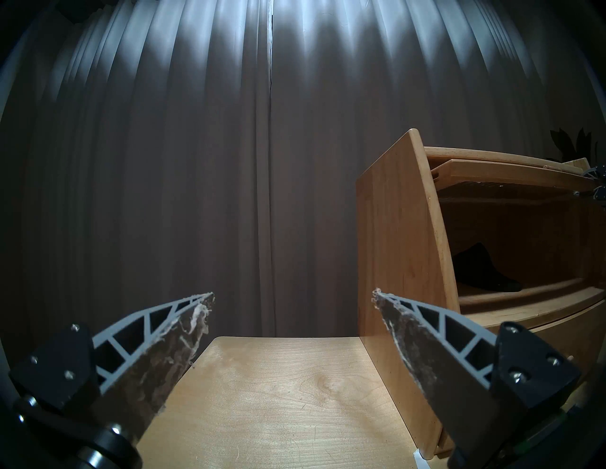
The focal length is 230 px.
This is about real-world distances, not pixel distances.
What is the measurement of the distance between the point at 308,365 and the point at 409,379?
213mm

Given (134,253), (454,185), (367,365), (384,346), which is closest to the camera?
(454,185)

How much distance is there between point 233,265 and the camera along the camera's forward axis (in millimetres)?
1081

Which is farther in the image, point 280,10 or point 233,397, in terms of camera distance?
point 280,10

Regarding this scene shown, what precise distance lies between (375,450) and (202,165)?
1195mm

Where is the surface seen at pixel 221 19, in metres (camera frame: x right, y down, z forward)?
(-0.463, -1.276, 1.139)

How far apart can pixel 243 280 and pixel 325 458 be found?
2.958 ft

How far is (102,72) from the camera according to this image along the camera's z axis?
1138 millimetres

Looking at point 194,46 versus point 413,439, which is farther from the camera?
point 194,46

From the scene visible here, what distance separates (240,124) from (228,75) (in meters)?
0.306

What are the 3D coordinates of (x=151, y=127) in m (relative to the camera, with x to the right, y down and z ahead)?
(-0.780, -0.556, 1.100)

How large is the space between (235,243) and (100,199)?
2.595ft

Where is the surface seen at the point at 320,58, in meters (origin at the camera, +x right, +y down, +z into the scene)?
(0.110, -0.950, 1.147)

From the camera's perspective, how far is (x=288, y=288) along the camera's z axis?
3.544 ft

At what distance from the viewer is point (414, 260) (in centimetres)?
27.3

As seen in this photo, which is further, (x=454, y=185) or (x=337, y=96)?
(x=337, y=96)

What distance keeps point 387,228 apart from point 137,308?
1.241 meters

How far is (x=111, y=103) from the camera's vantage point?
3.659 feet

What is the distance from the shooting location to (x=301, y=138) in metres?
1.122

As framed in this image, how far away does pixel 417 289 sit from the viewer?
26.5cm

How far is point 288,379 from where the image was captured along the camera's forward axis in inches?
15.32

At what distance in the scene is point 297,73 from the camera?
1.141 meters

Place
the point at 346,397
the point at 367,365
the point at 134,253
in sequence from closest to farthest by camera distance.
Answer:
the point at 346,397 < the point at 367,365 < the point at 134,253
